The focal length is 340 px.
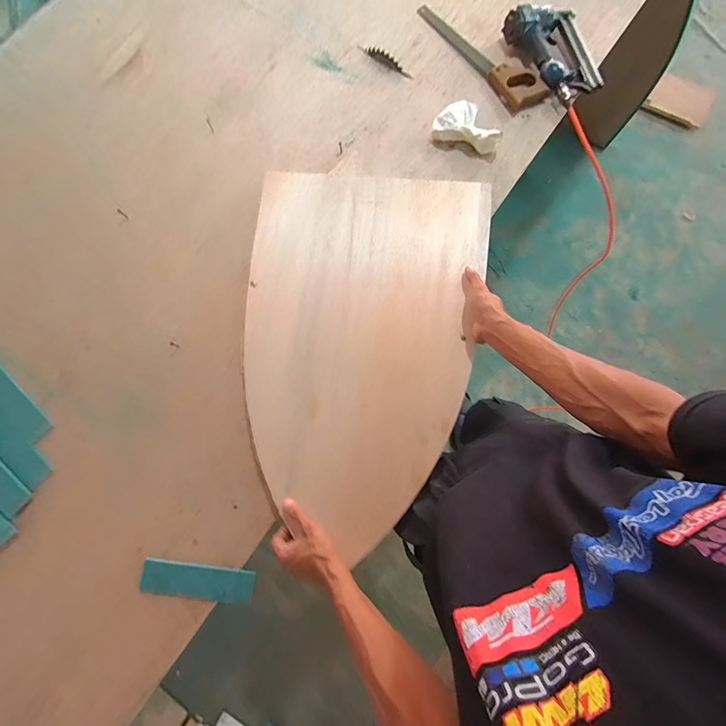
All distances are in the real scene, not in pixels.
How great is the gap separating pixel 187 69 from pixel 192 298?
1.870 feet

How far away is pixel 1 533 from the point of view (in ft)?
1.92

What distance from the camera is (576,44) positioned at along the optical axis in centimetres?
78.0

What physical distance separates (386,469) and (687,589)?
1.409 feet

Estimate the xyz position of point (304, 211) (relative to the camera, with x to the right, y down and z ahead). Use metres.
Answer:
(-0.121, -0.311, 0.697)

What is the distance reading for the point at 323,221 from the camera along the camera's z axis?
690 mm

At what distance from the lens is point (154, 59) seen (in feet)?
2.63

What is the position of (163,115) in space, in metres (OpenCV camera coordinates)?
(-0.458, -0.567, 0.777)

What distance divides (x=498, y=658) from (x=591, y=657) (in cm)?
5.6

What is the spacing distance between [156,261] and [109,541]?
538 millimetres

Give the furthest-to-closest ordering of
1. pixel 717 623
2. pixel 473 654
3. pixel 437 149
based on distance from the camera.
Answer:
pixel 437 149, pixel 473 654, pixel 717 623

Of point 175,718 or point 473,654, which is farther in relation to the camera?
point 175,718

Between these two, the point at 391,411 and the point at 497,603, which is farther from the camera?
the point at 391,411

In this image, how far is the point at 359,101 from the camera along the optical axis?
31.09 inches

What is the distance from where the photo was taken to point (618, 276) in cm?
154.3

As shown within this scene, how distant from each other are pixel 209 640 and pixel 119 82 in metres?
1.84

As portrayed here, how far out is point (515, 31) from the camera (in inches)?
30.83

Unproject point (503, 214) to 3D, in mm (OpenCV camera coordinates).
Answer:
(682, -720, 1648)

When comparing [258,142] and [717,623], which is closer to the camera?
[717,623]

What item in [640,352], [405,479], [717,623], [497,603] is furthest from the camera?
[640,352]

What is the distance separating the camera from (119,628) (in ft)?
1.92

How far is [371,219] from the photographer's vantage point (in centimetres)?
68.8

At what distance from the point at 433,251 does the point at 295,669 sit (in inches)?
63.89
